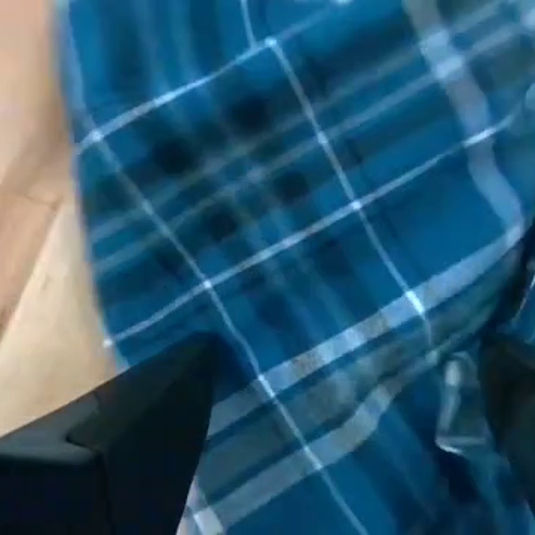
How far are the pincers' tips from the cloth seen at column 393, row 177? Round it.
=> I'd put it at 4 cm.
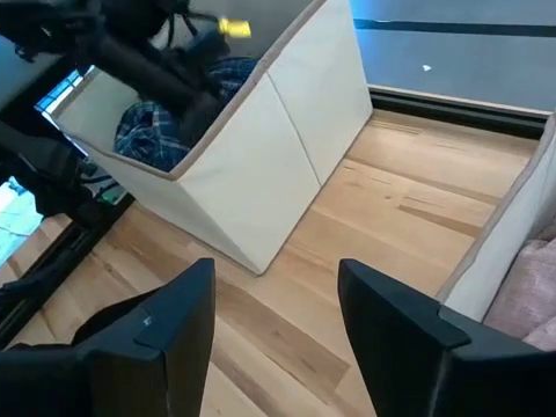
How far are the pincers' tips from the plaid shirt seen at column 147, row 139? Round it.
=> I'd put it at 41 cm.
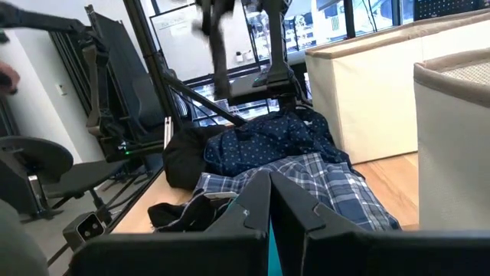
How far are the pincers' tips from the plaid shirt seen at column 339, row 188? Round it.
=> I'd put it at 17 cm.
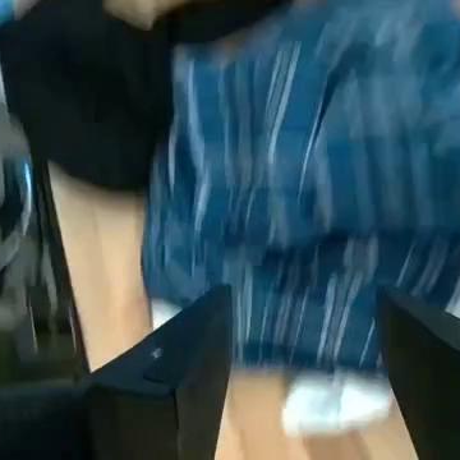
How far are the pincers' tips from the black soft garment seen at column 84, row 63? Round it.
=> I'd put it at 43 cm.
